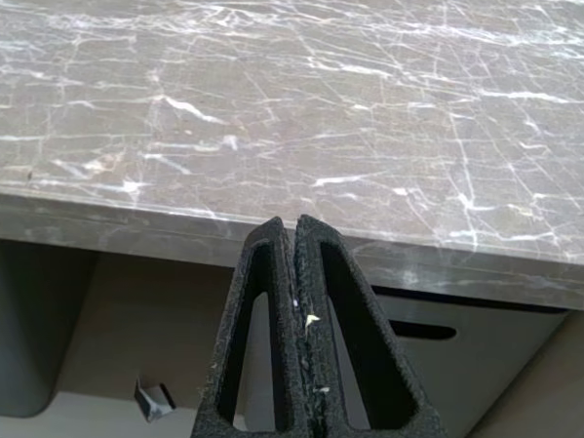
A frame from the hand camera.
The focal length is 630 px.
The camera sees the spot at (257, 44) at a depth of 0.466 m.
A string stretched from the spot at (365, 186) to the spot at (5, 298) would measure 0.335 m.
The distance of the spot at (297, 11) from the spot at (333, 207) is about 0.227 m.
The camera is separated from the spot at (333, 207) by 0.349 m.
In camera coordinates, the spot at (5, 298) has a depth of 0.519 m.
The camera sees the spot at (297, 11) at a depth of 0.512 m.
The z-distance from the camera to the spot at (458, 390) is 0.574 m.
